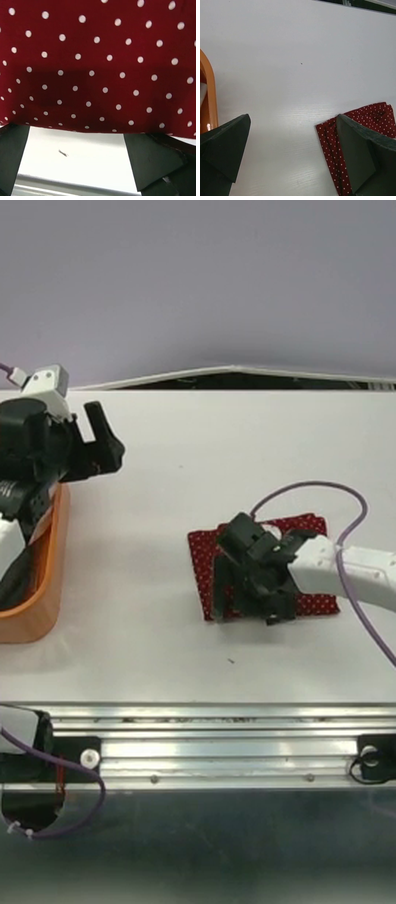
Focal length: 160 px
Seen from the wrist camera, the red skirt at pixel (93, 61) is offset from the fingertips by 1.2 cm right.
